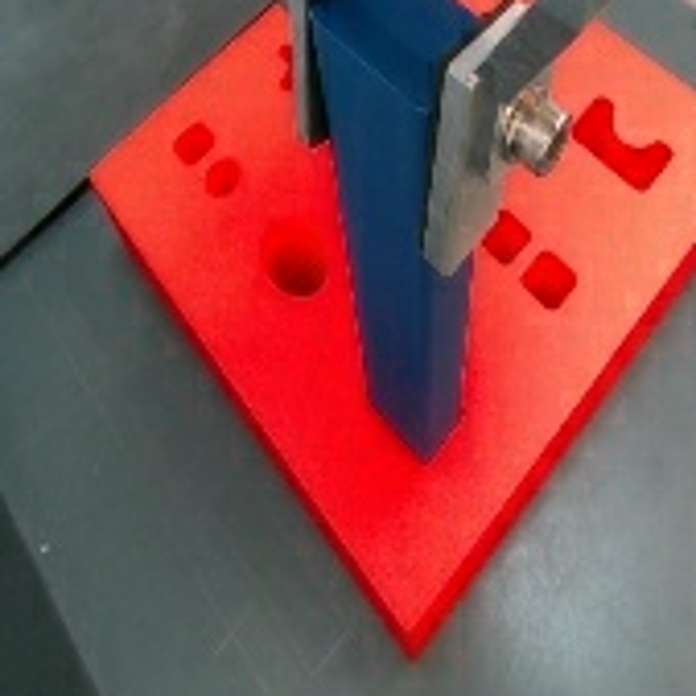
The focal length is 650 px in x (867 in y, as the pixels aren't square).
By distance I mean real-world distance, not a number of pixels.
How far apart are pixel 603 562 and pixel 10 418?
288 mm

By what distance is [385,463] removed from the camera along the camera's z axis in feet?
0.815

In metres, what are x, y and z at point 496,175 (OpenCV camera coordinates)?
(0.030, -0.026, 0.129)

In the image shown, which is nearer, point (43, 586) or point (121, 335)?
point (43, 586)

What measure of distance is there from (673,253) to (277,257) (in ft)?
0.571

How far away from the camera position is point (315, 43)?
140 mm

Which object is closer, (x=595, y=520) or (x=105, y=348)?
(x=595, y=520)

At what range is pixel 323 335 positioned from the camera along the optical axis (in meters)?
0.271

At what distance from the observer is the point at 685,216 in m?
0.273

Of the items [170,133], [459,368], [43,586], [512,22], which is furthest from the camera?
[170,133]

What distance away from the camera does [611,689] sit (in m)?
0.256

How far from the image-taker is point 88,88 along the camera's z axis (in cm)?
36.9

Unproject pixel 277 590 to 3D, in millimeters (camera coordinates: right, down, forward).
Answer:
(-30, 79, 285)

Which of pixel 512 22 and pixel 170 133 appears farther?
pixel 170 133

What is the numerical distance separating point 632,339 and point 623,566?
71mm

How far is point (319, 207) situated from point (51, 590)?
0.585 feet

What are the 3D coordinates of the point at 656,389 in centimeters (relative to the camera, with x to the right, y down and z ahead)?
(14.3, 1.4, 29.8)

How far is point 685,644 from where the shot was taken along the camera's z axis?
10.19 inches

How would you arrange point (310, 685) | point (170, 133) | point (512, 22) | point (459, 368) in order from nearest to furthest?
point (512, 22), point (459, 368), point (310, 685), point (170, 133)

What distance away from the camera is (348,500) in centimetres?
24.5

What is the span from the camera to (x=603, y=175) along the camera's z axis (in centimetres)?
28.5

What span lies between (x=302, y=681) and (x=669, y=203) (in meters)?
0.218

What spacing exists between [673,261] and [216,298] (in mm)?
194
